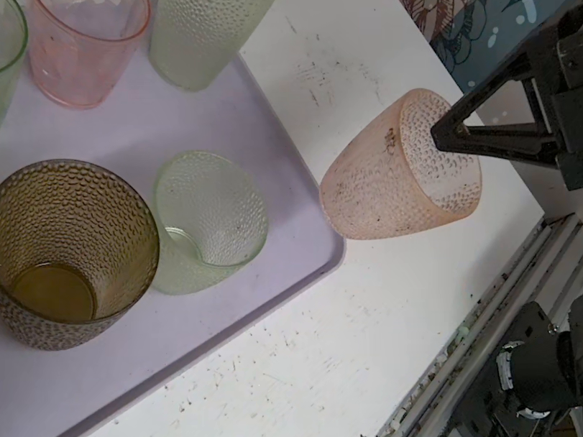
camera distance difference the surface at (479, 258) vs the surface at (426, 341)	9.5 cm.
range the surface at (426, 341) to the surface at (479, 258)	14.0 cm.
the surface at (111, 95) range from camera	37.7 cm.
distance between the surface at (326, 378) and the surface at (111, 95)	26.4 cm.
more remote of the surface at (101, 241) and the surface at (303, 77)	The surface at (303, 77).
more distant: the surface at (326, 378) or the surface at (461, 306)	The surface at (461, 306).
